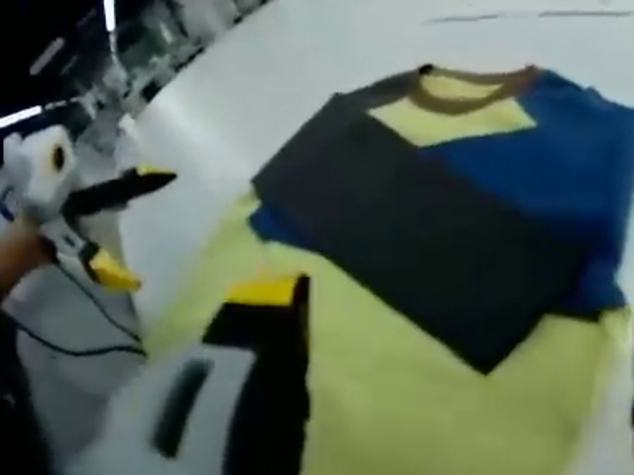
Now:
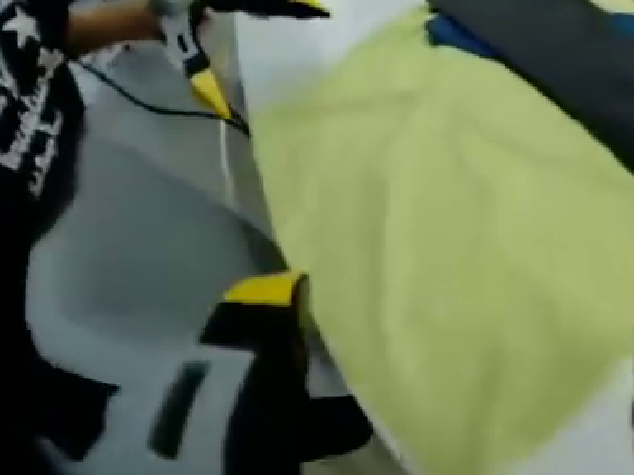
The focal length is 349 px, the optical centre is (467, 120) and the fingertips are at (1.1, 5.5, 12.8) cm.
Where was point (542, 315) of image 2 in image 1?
out of view
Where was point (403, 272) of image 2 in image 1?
out of view
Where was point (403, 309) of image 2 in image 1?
out of view
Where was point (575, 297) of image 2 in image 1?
out of view
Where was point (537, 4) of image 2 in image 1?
[347, 164]
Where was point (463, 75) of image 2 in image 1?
[293, 274]
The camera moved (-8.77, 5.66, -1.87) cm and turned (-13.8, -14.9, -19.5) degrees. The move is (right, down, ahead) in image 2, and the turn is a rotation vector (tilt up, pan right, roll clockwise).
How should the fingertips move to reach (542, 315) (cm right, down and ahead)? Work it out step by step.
Match in image 1: out of view, so can't triangulate
Estimated depth ≈ 14.6 cm
Right of the camera ≈ 3.6 cm
Down from the camera ≈ 9.4 cm
Offset = (right, down, depth) - fingertips = (3.6, 9.4, 14.6) - (1.1, 5.5, 12.8) = (2.5, 3.9, 1.8) cm
Between the fingers? no
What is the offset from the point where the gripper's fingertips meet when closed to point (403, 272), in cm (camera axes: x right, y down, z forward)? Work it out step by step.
Match in image 1: out of view, so can't triangulate
Estimated depth ≈ 17.9 cm
Right of the camera ≈ -3.5 cm
Down from the camera ≈ 8.5 cm
Offset = (right, down, depth) - fingertips = (-3.5, 8.5, 17.9) - (1.1, 5.5, 12.8) = (-4.6, 3.0, 5.1) cm
Between the fingers? no
